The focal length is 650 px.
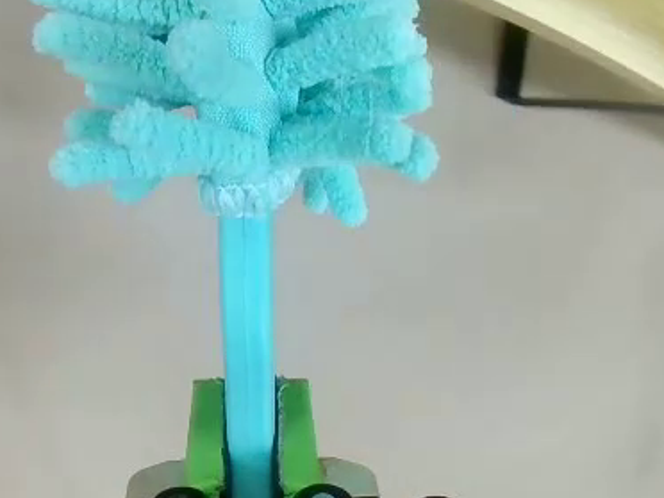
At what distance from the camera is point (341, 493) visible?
0.11m

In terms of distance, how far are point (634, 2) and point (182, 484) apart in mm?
278

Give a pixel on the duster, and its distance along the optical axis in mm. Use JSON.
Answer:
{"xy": [229, 15], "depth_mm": 90}

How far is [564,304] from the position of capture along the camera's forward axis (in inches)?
20.48

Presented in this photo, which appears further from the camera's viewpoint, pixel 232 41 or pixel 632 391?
pixel 632 391

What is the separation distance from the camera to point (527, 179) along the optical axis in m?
0.47

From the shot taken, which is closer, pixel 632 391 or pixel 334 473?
pixel 334 473

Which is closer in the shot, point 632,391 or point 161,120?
point 161,120

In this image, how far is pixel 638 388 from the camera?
23.96 inches

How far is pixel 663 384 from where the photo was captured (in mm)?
636

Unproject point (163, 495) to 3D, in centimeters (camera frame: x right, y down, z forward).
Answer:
(-3.0, 4.5, 10.9)

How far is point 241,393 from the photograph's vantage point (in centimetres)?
12.3

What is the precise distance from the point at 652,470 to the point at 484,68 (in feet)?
1.73

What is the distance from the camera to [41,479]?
1.123ft

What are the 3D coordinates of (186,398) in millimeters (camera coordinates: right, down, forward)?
(-87, 91, 377)

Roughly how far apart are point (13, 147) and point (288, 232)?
0.17 meters

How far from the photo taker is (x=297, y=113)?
0.343 feet

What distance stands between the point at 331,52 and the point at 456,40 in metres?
0.35
